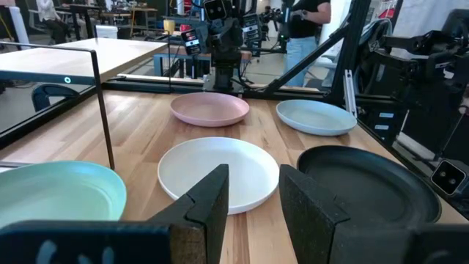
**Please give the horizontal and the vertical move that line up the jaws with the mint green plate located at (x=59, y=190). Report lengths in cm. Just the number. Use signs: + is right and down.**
(-25.1, +12.6)

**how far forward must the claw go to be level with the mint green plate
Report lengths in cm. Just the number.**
17.7

